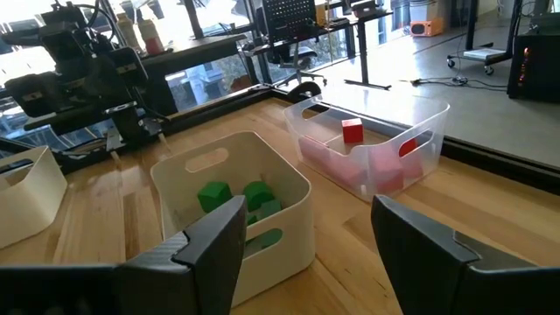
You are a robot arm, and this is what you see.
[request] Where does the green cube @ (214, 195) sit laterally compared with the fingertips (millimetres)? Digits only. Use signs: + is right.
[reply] -101
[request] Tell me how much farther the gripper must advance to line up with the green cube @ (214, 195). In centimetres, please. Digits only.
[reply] 22.3
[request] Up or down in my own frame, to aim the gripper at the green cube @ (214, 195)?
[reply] down
